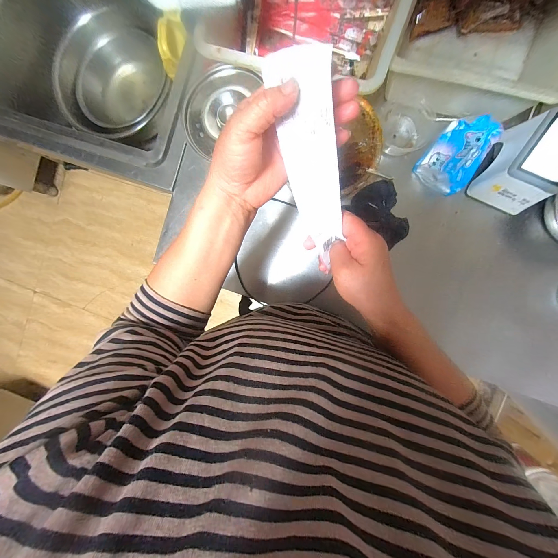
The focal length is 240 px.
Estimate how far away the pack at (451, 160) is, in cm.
44.2
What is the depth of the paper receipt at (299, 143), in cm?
21.6
